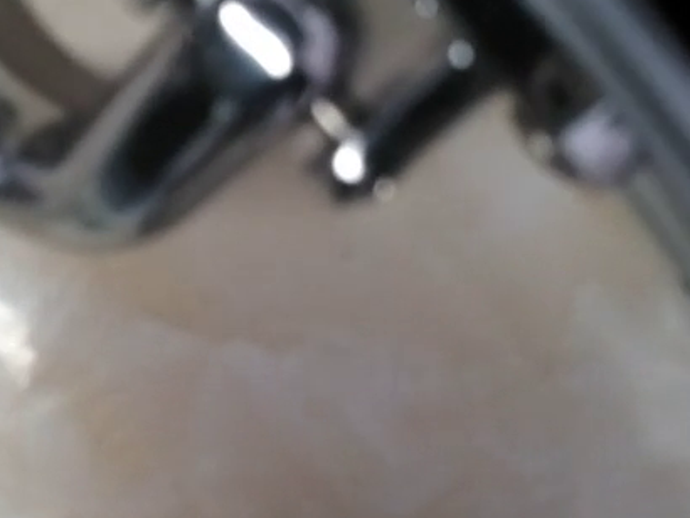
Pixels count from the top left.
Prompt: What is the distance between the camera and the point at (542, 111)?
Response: About 4.3 centimetres.

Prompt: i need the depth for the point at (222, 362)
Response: About 7.9 centimetres.

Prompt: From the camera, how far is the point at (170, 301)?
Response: About 7.7 centimetres.

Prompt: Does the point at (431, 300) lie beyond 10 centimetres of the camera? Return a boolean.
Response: False

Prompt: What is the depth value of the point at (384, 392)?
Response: About 8.0 centimetres.

